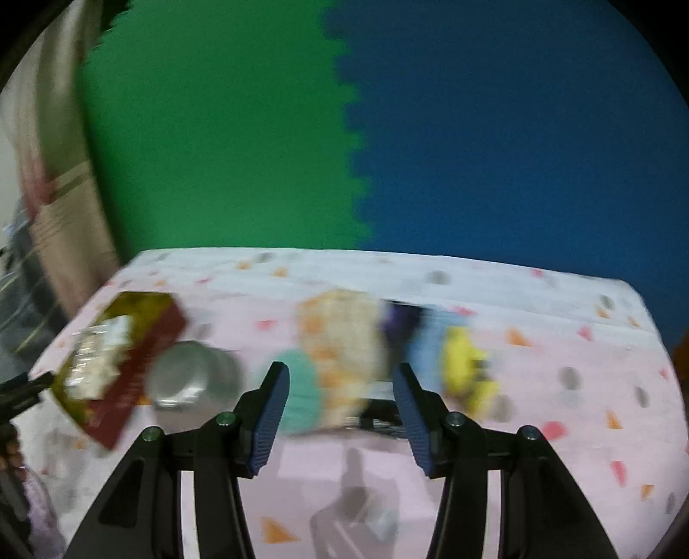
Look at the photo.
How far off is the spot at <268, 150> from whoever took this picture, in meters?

Somewhere near 0.373 m.

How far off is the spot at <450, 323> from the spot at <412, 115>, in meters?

About 0.273 m apart.

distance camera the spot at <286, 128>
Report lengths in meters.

Depth: 0.344 m.

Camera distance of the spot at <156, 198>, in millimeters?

The spot at <156, 198> sits about 497 mm away.

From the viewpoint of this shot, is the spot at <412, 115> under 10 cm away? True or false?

False

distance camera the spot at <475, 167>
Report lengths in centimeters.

Looks like 30.1 cm.

